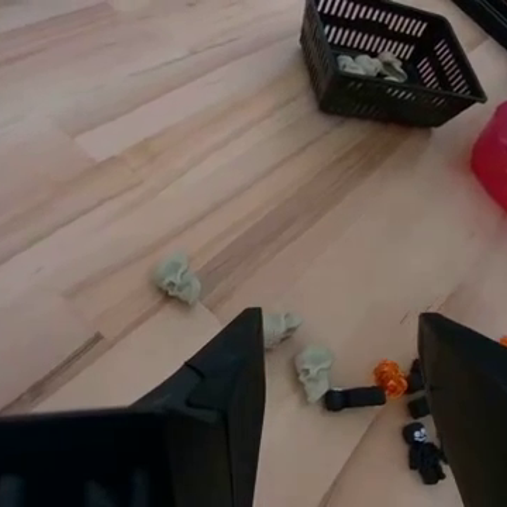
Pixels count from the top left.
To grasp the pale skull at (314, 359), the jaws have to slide left.
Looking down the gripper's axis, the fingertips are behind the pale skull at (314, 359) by 129 mm.
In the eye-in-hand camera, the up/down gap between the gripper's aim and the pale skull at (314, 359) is 89 mm down.
